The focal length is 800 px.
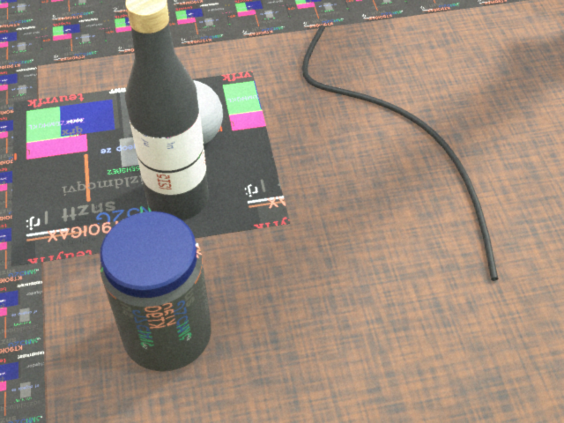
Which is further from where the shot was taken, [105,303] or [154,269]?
[105,303]

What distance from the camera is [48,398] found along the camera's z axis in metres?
0.65

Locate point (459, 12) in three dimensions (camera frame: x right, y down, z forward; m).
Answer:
(0.211, -0.236, 0.951)

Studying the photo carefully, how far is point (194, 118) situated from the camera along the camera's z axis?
67.6 cm

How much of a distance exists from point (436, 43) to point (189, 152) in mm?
368

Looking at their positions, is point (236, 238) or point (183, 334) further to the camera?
point (236, 238)

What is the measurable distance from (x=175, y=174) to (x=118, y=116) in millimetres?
171

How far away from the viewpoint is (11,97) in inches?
85.91

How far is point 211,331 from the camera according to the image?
68.9 cm

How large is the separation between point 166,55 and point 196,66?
0.27 meters

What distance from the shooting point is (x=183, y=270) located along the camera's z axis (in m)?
0.57

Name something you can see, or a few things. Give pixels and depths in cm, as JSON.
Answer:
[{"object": "jar", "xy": [157, 290], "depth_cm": 56.9}]

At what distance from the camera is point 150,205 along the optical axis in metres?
0.76

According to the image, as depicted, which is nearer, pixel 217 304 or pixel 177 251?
pixel 177 251

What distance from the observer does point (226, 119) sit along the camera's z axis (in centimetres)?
84.3

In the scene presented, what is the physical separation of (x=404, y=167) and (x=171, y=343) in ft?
1.02

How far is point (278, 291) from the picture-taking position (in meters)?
0.71

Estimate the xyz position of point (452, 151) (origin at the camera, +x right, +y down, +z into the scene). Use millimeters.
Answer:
(172, -61, 808)
